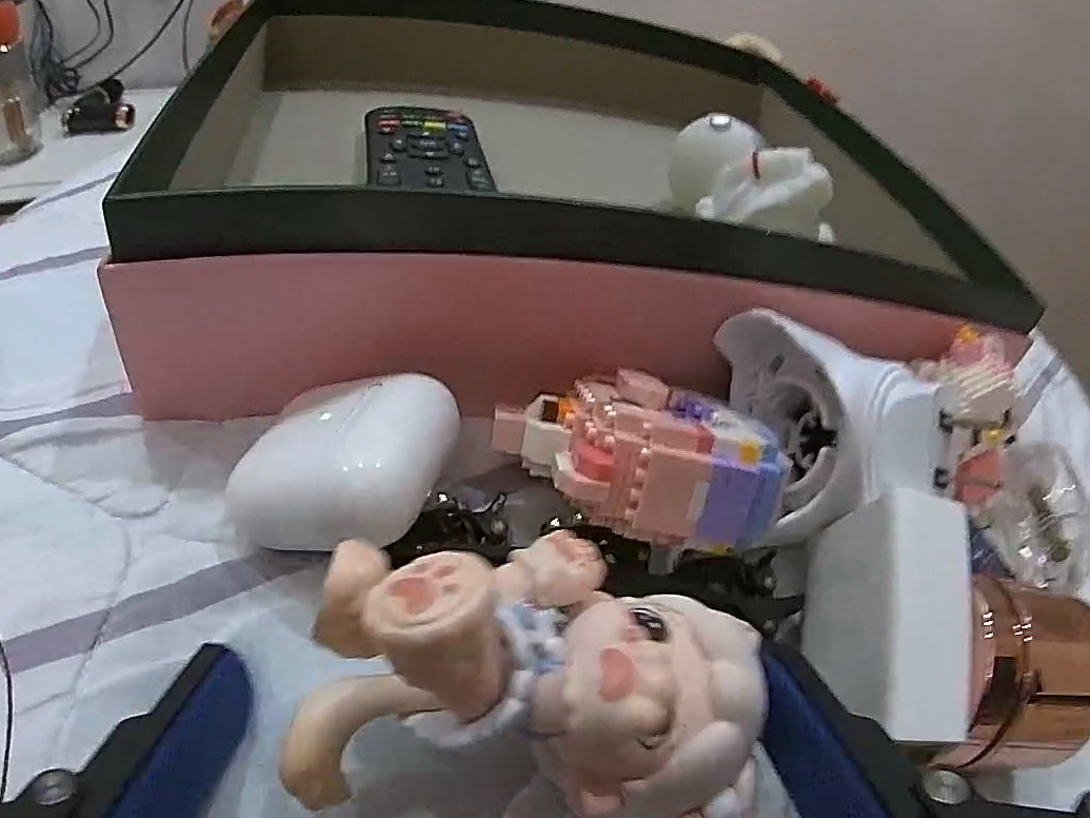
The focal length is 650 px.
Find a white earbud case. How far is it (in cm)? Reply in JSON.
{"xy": [345, 460], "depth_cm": 11.4}
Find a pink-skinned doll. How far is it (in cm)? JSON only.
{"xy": [565, 683], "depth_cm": 8.3}
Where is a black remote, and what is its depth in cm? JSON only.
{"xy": [424, 152], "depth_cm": 20.6}
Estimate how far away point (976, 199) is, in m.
1.137
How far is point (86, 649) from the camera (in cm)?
10.2
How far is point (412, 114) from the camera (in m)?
0.234
